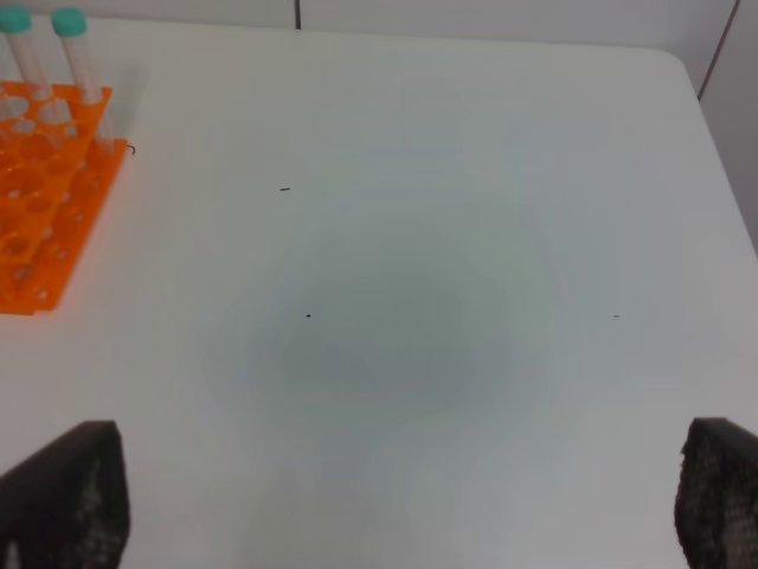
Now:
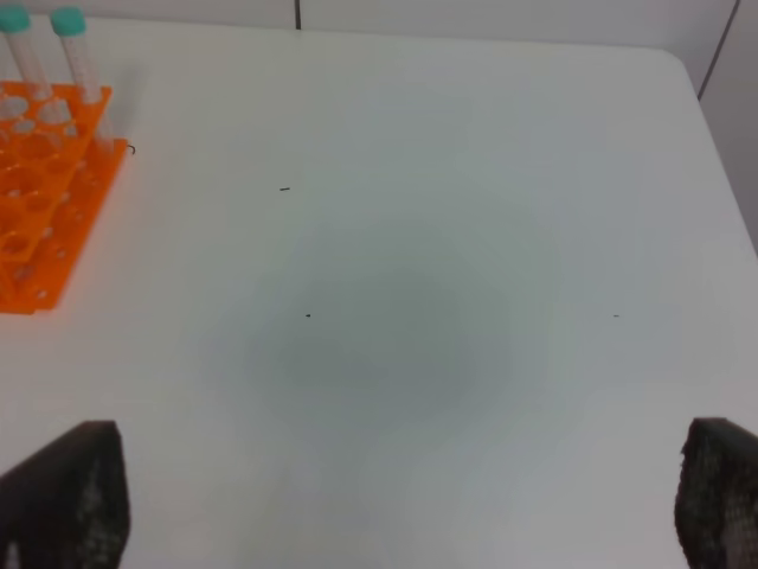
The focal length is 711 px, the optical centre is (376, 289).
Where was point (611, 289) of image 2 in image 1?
[611, 290]
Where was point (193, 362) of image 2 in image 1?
[193, 362]
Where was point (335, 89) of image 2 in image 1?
[335, 89]
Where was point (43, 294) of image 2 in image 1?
[43, 295]
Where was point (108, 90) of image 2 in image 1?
[108, 91]
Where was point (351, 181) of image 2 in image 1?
[351, 182]
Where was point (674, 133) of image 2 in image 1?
[674, 133]
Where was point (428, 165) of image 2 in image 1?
[428, 165]
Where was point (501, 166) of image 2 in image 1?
[501, 166]
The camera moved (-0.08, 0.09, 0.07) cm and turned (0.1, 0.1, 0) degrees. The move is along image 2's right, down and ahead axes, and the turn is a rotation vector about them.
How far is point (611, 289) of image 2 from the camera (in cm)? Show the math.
In image 1: (611, 290)
Lens distortion: small
Without the rotation = (611, 290) rotated by (-0.1, -0.1, 0) degrees = (610, 291)
Disparity in y = 291 - 289 = 2 px, too small to triangulate
Depth by eye: about 49.6 cm
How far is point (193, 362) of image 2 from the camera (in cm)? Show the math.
In image 1: (193, 362)
Lens distortion: small
Without the rotation = (193, 362) rotated by (-0.1, -0.1, 0) degrees = (192, 363)
Disparity in x = 192 - 193 = -1 px, too small to triangulate
Depth by eye: about 44.6 cm
